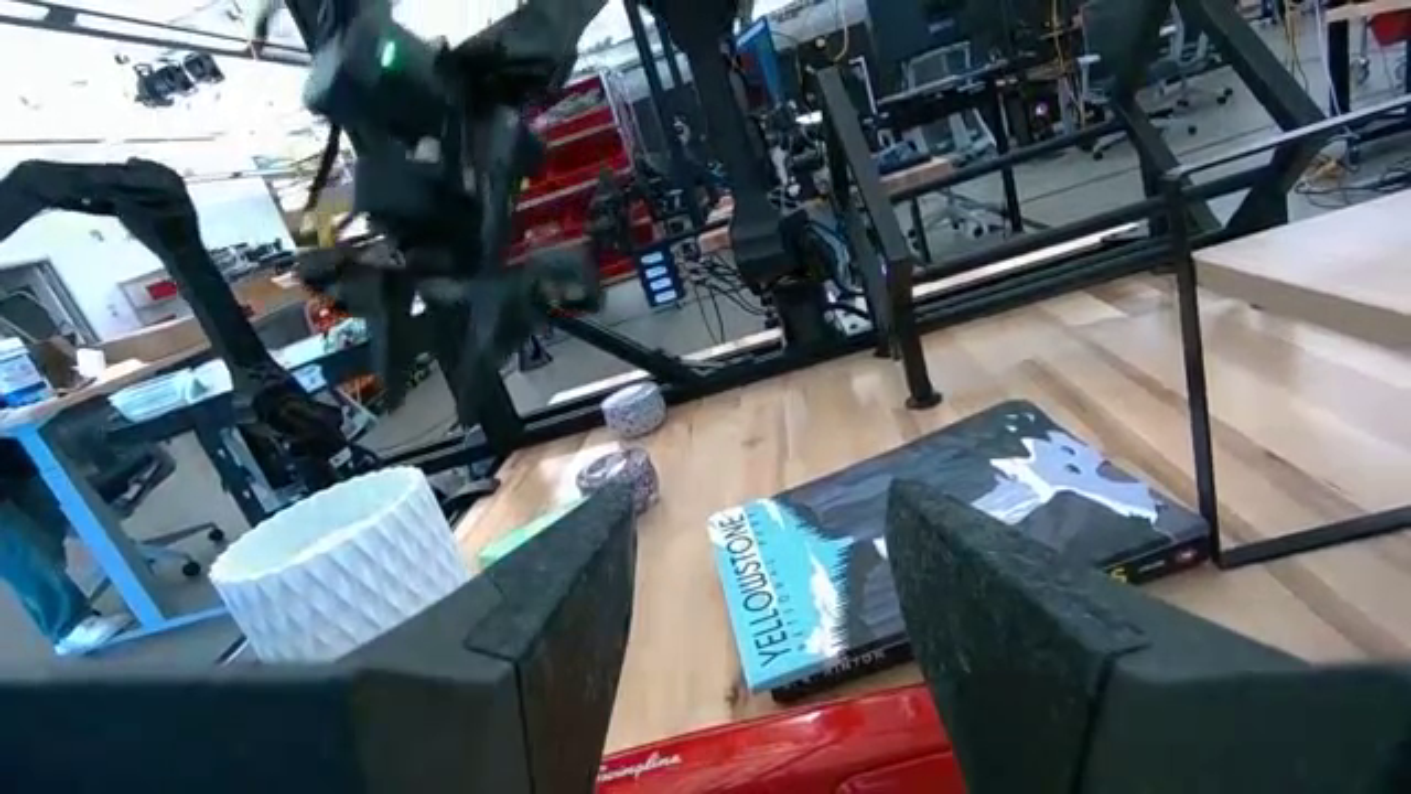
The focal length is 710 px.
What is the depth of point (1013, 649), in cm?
7.2
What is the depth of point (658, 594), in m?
0.446
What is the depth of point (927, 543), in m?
0.092
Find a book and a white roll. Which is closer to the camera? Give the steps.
Book: pixel (801, 539), depth ≈ 40.5 cm
White roll: pixel (633, 409), depth ≈ 71.3 cm
Depths: 40.5 < 71.3
Answer: book
